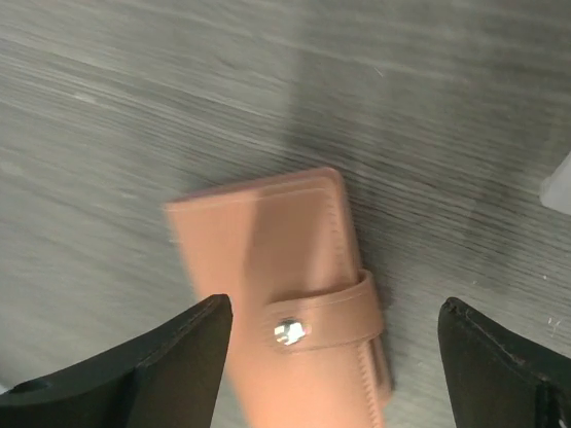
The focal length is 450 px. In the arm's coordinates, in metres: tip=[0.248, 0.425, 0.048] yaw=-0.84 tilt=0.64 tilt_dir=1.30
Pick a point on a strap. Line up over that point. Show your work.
Strap: pixel (337, 316)
Where the gripper would land: (335, 301)
Offset right in the image ≈ 0.000 m
Offset up in the image ≈ -0.007 m
Image right, in the arm's axes = (cos(yaw), sin(yaw)) = (cos(-0.84), sin(-0.84)) = (0.667, -0.745)
Image up, in the arm's axes = (-sin(yaw), cos(yaw)) = (0.745, 0.667)
Move = offset right · image right + offset up · image up = 0.000 · (0.667, -0.745) + (-0.007) · (0.745, 0.667) = (-0.005, -0.005) m
New position = tip + move = (0.248, 0.425) + (-0.005, -0.005) = (0.243, 0.420) m
Length of the move = √((-0.005)² + (-0.005)²) = 0.007 m
Lined up before moving (within 0.02 m)? 0.007 < 0.02, so yes
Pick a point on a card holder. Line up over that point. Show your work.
Card holder: pixel (262, 230)
Where the gripper would land: (335, 301)
Offset right in the image ≈ -0.027 m
Offset up in the image ≈ 0.023 m
Image right, in the arm's axes = (cos(yaw), sin(yaw)) = (cos(-0.84), sin(-0.84)) = (0.667, -0.745)
Image up, in the arm's axes = (-sin(yaw), cos(yaw)) = (0.745, 0.667)
Move = offset right · image right + offset up · image up = -0.027 · (0.667, -0.745) + 0.023 · (0.745, 0.667) = (-0.001, 0.035) m
New position = tip + move = (0.248, 0.425) + (-0.001, 0.035) = (0.247, 0.460) m
Length of the move = √((-0.001)² + 0.035²) = 0.035 m
Lined up before moving (within 0.02 m)? 0.035 ≥ 0.02, so no
